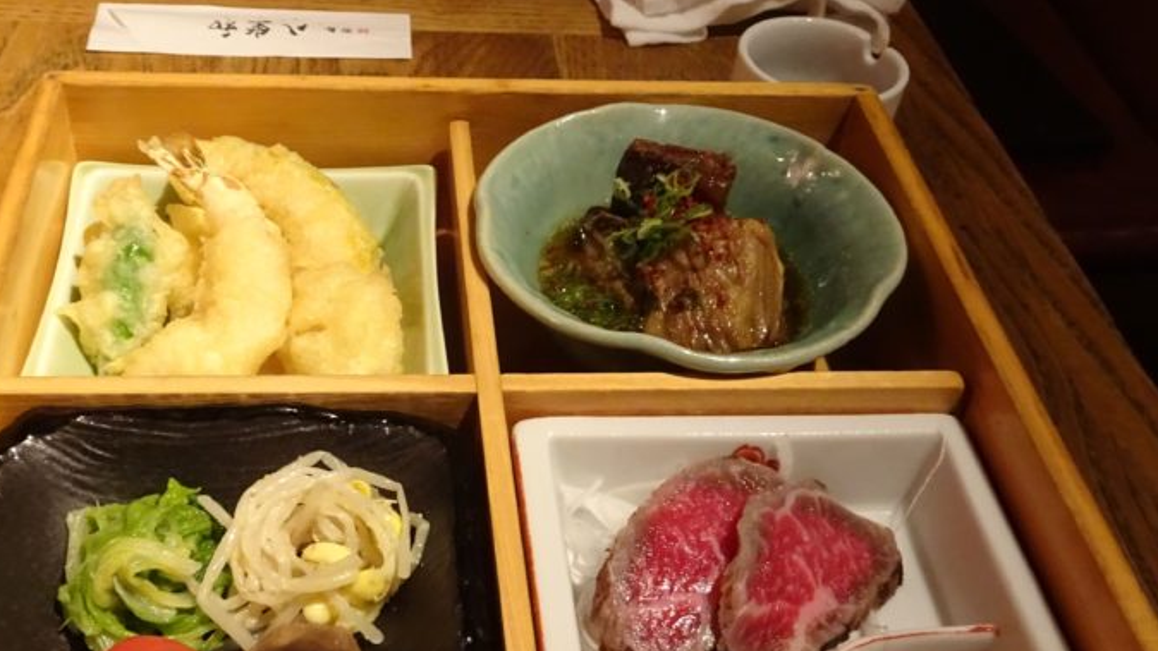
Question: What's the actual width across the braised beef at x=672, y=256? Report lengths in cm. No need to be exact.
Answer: 6 cm.

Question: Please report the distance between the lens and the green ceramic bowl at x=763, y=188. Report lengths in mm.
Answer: 409 mm.

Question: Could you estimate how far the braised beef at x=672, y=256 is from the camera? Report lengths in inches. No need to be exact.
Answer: 15 in.

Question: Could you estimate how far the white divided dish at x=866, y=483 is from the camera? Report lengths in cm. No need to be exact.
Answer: 36 cm.

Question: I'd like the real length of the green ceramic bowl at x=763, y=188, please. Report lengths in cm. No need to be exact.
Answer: 11 cm.

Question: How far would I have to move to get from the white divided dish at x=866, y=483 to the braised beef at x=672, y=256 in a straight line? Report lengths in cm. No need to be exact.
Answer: 7 cm.

